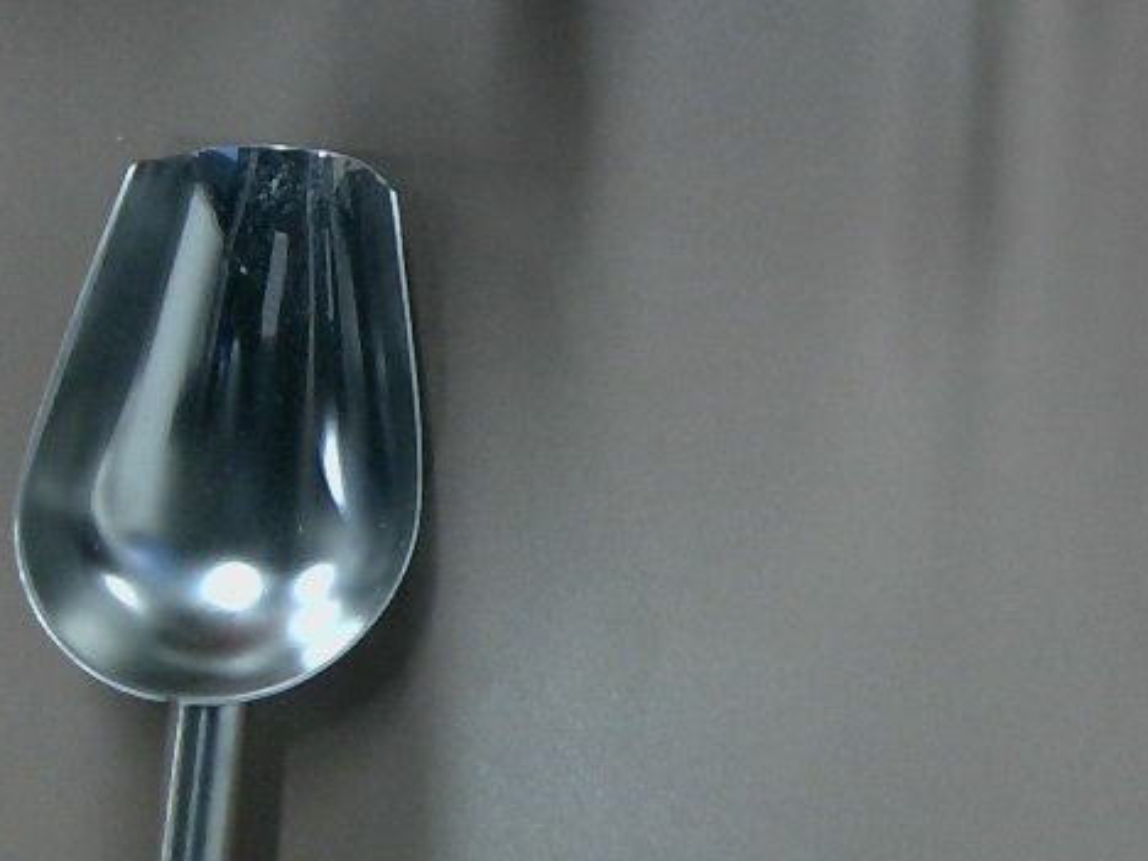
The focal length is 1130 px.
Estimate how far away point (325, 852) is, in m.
0.319
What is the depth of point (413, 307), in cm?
32.1
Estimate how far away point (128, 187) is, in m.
0.288
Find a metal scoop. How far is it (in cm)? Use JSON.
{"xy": [221, 428], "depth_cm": 28.6}
